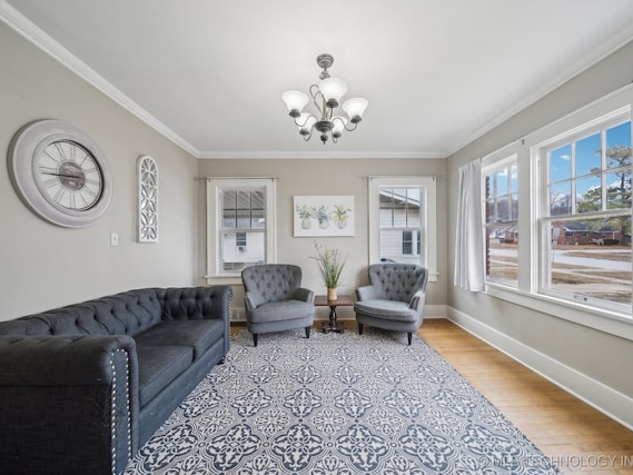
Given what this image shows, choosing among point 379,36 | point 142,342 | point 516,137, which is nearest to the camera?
point 379,36

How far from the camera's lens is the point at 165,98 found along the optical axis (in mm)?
2580

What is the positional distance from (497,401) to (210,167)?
14.4ft

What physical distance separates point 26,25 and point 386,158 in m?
3.79

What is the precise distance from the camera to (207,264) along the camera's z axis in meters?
4.04

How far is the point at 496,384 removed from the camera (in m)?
2.20

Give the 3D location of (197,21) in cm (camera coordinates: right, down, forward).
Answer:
(-74, -136, 166)

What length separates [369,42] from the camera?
1.79 meters

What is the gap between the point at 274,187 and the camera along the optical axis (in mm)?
4030

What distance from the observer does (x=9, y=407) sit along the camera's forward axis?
1249 mm

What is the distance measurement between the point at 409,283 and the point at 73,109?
3.91 m

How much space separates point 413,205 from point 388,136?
1232mm

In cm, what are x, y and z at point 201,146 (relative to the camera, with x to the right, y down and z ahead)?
(-166, -133, 385)

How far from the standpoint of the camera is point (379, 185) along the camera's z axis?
13.3ft

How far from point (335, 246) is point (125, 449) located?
3148 millimetres

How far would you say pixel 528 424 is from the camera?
5.64ft

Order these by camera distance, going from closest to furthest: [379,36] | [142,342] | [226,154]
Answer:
[379,36]
[142,342]
[226,154]

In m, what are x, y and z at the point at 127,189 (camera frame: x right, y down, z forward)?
(-1.87, -0.48, 2.64)

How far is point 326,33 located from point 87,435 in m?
2.60

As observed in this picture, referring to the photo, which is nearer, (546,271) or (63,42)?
(63,42)

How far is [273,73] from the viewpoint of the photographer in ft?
7.06

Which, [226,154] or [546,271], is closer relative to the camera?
[546,271]
